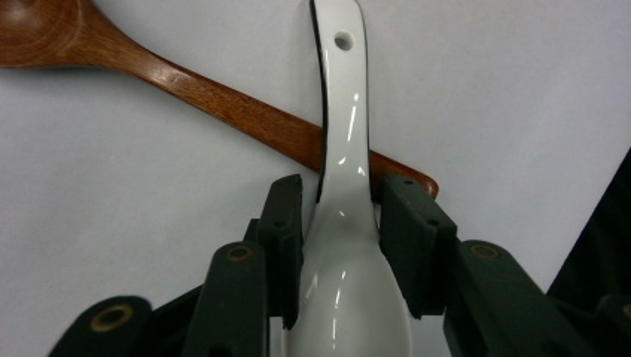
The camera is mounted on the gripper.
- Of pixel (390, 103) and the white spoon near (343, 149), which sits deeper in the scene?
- Of the pair pixel (390, 103) and the white spoon near (343, 149), the one farther out is pixel (390, 103).
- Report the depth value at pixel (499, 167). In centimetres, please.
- As far as I can tell, pixel (499, 167) is 12.2 cm from the camera.
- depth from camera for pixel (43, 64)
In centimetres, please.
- Pixel (43, 64) lies at roughly 9.4 cm from the camera.
